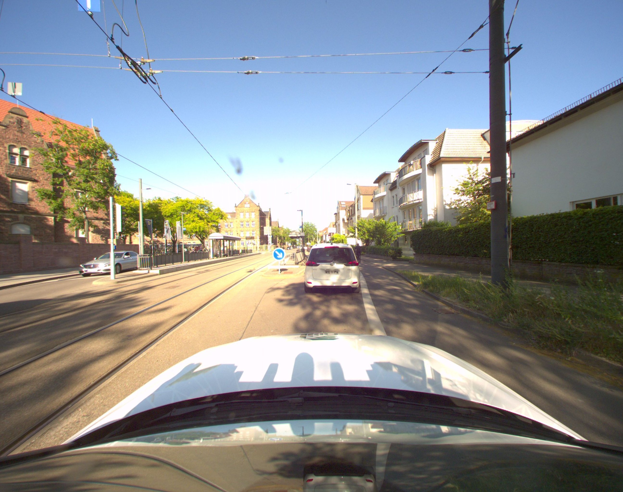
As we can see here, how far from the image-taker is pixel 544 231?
7442 millimetres

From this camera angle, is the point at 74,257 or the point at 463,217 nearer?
the point at 463,217

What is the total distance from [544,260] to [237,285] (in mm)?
10864

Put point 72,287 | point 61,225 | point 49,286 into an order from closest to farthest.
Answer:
1. point 72,287
2. point 49,286
3. point 61,225

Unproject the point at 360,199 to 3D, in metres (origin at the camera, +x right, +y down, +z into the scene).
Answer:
(9.05, -8.95, 47.22)

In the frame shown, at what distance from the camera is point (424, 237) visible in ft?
47.6

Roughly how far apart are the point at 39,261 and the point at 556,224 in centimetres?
2999

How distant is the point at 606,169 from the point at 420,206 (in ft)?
46.6

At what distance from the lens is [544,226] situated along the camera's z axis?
7422 mm

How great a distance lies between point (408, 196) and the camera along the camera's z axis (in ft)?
79.4

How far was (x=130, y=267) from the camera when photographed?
1620cm

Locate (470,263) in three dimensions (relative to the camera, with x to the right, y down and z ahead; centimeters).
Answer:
(726, 89, 1093)

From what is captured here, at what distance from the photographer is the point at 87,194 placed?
2689cm

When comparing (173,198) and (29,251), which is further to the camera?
(173,198)

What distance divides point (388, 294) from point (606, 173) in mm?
11101

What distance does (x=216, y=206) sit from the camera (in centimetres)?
5416

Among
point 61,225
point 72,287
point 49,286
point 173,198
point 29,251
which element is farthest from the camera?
point 173,198

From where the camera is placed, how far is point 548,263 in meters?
7.49

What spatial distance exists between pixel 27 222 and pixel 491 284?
140 ft

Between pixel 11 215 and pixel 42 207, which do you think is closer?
pixel 11 215

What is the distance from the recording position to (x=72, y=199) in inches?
1022

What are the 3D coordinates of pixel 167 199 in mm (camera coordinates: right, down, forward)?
(-33867, -10067, 53106)

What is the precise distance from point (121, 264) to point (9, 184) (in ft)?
81.0
